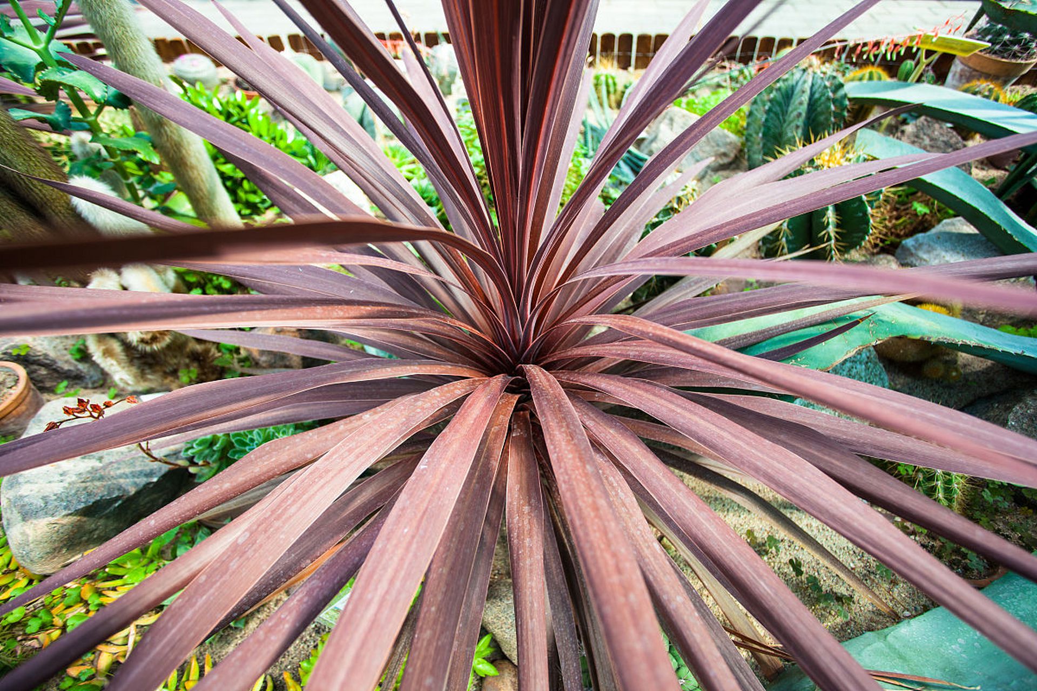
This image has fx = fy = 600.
If I'm looking through this camera, how far away is the speckled granite rock at (946, 244) in m? Round it. Return JSON.
=> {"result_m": 1.4}
Need depth of the spiny cactus cluster at (826, 219) from the camera. Use m. Round it. Return JSON.
=> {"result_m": 1.3}
distance from camera to the green succulent plant at (793, 113) in m? Round it. Return JSON.
=> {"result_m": 1.4}
What is the distance between the camera and the large boulder at (700, 150) in m? Round it. Return JSON.
=> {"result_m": 1.8}
Need the closer of the point at (529, 351) and the gray rock at (961, 388) to the camera. Return JSON.
=> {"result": "point at (529, 351)"}
Depth reading at the point at (493, 32) in m? Round it. Return JSON.
=> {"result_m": 0.6}
the depth at the point at (197, 370) in m? Round it. Return JSON.
=> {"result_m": 1.3}
Let me know the depth of the point at (899, 368). Use m. Round it. Return JSON.
=> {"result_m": 1.3}
